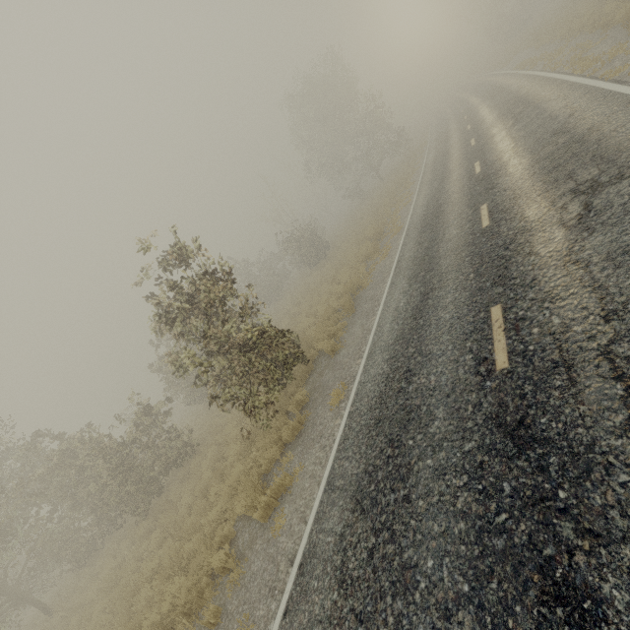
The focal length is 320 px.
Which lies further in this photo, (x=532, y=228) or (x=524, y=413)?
(x=532, y=228)

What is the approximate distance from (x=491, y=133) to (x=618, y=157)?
10.0 m

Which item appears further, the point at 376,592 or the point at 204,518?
the point at 204,518

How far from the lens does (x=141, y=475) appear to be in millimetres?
13289

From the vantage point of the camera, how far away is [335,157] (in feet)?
112

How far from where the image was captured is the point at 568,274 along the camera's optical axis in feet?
15.7

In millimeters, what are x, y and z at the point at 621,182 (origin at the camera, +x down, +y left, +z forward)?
(-2254, -5221, 5363)

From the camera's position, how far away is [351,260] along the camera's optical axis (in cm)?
1805

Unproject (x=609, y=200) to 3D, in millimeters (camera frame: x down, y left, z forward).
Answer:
(-1916, -4925, 5262)

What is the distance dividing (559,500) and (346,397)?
5.29 meters

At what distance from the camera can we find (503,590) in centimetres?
277

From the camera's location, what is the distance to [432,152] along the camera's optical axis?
24375 mm

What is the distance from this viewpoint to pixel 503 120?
14203 mm

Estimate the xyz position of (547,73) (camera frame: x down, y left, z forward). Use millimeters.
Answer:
(-11130, -10722, 14508)

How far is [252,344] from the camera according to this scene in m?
7.49

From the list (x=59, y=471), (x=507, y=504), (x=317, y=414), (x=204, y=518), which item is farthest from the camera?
(x=59, y=471)

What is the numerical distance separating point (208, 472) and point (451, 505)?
32.6 ft

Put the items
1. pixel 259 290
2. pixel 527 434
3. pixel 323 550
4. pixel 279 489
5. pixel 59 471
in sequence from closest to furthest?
pixel 527 434 < pixel 323 550 < pixel 279 489 < pixel 59 471 < pixel 259 290

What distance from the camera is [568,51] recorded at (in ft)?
49.3
